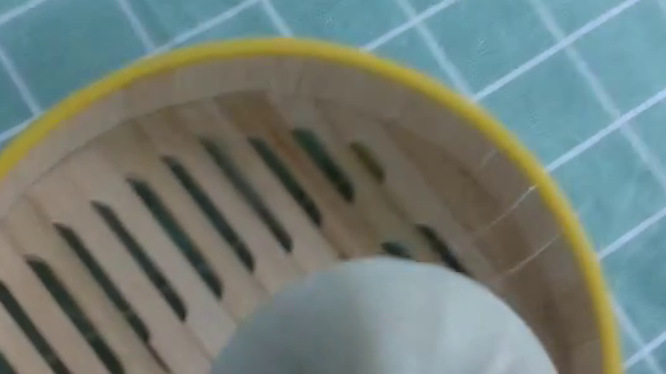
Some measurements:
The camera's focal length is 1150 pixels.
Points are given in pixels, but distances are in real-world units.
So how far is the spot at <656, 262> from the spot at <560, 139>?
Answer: 6.2 centimetres
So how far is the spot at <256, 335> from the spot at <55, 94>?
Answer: 32.6 centimetres
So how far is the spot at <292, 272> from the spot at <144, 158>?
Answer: 6.3 centimetres
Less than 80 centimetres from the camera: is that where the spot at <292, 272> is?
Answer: Yes
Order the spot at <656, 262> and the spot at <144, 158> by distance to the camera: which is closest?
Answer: The spot at <144, 158>
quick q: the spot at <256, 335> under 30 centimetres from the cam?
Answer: Yes
